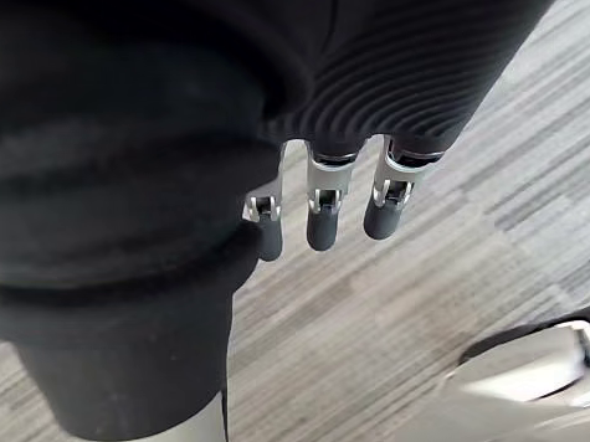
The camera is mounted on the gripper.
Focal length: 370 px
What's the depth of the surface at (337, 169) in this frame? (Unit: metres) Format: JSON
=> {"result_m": 0.146}
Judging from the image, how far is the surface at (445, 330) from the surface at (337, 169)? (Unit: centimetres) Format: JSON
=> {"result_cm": 37.9}
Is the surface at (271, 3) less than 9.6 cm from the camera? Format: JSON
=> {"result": true}
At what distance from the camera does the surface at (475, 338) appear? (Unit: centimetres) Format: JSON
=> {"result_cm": 44.1}
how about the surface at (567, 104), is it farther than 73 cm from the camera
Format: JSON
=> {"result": false}
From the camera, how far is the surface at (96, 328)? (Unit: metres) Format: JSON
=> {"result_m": 0.055}
